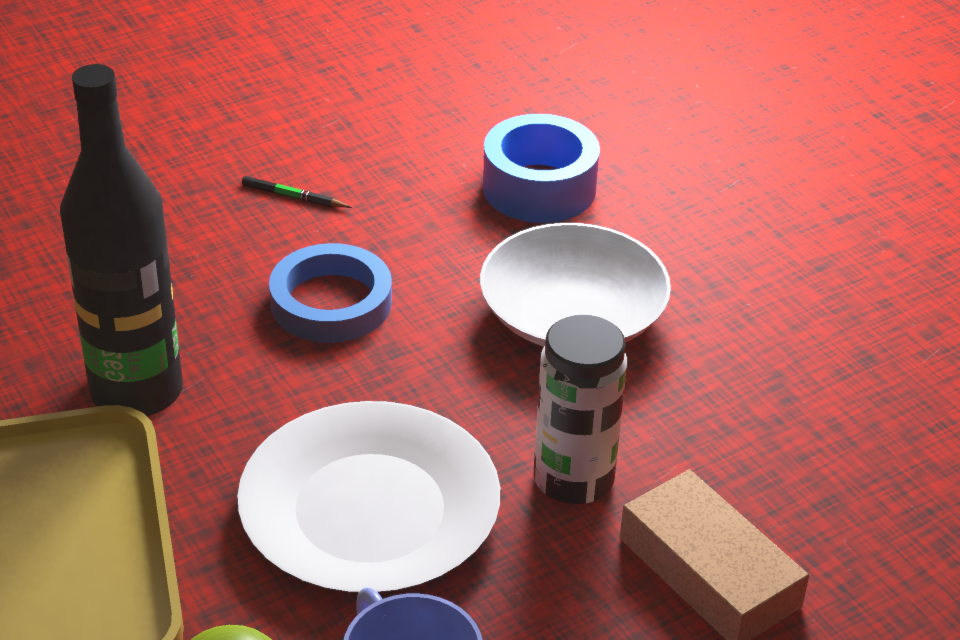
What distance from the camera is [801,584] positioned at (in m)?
1.27

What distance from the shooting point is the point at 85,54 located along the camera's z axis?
1.83 m

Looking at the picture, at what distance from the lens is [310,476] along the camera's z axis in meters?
1.38

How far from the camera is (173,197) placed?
1.65 meters

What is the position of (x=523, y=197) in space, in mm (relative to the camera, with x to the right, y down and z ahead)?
(40, -112, 1619)

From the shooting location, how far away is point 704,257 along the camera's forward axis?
1.60 meters

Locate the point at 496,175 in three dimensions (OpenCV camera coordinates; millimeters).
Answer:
(15, -132, 1624)

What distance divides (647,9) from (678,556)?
32.45 inches

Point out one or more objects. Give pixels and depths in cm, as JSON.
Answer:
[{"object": "bottle", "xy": [118, 260], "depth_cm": 132.1}, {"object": "pencil", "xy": [292, 192], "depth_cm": 164.7}]

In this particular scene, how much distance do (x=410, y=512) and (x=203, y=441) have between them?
0.602 feet

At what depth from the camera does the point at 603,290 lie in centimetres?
155.6

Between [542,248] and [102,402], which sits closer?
[102,402]

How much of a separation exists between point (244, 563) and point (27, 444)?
0.711ft

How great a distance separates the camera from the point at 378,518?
1.34 m

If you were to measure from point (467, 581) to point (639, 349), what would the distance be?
11.74 inches

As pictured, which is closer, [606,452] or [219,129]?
[606,452]

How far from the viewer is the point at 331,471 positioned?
138.1 cm

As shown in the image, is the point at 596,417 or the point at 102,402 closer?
the point at 596,417
